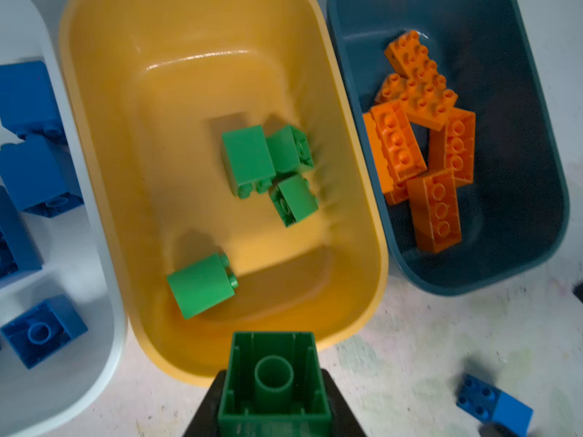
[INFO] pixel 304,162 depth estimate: 21 centimetres
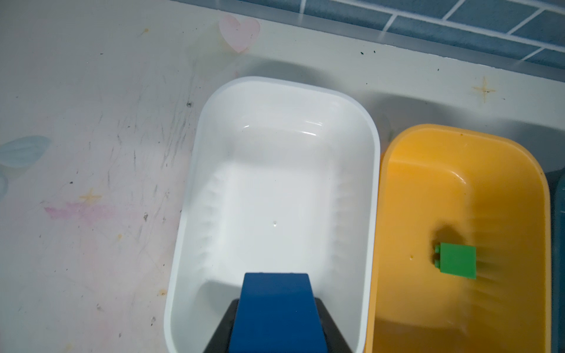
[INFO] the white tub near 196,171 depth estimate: 17 centimetres
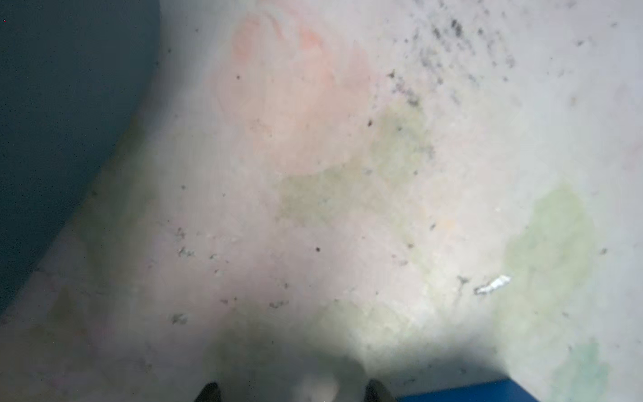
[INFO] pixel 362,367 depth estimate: 10 centimetres
